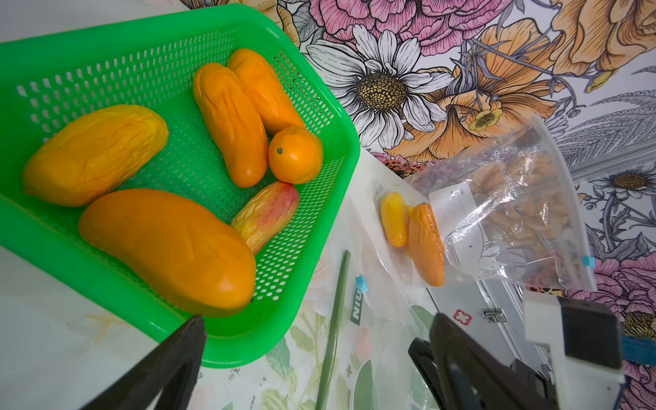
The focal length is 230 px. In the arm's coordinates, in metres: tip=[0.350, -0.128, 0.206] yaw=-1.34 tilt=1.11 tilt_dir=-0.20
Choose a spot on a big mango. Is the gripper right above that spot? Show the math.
Big mango: at (166, 248)
Going straight down, the gripper lands at: (217, 328)
Error right in the image ~ -0.047 m
Error up in the image ~ 0.055 m
Image right, in the arm's axes = (cos(yaw), sin(yaw)) = (cos(-1.34), sin(-1.34)) = (0.229, -0.973)
Image up, in the arm's axes = (-sin(yaw), cos(yaw)) = (0.973, 0.229)
Move = error right * image right + error up * image up = -0.047 * (0.229, -0.973) + 0.055 * (0.973, 0.229) = (0.043, 0.058) m
New position = tip + move = (0.350, -0.128) + (0.043, 0.058) = (0.393, -0.070) m
Distance to move = sqrt(0.043**2 + 0.058**2) = 0.072 m
Lined up (within 0.02 m)? 0.072 >= 0.02, so no
